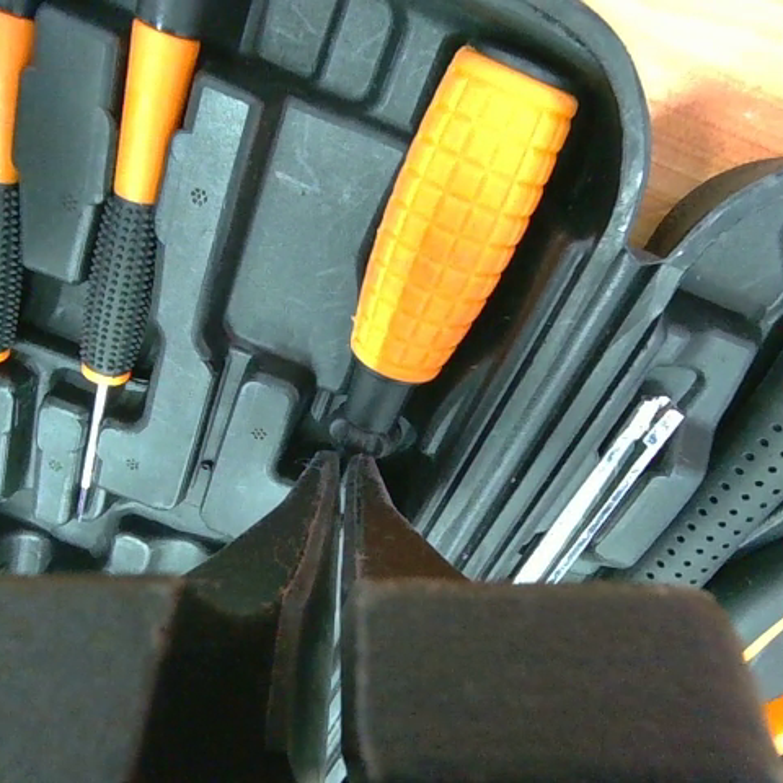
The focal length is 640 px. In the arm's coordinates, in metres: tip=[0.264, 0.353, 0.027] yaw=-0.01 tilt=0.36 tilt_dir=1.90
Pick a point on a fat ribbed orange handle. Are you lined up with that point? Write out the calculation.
Fat ribbed orange handle: at (462, 212)
Where the gripper would land: (345, 467)
Error right in the image ≈ 0.023 m
Error up in the image ≈ 0.064 m
Image right, in the arm's axes = (cos(yaw), sin(yaw)) = (cos(-0.01), sin(-0.01)) = (1.000, -0.010)
Image up, in the arm's axes = (-sin(yaw), cos(yaw)) = (0.010, 1.000)
Move = error right × image right + error up × image up = 0.023 × (1.000, -0.010) + 0.064 × (0.010, 1.000) = (0.024, 0.064) m
Goal = tip + move = (0.264, 0.353) + (0.024, 0.064) = (0.288, 0.417) m
Distance to move = √(0.024² + 0.064²) = 0.068 m
Lined up (within 0.02 m)? 0.068 ≥ 0.02, so no
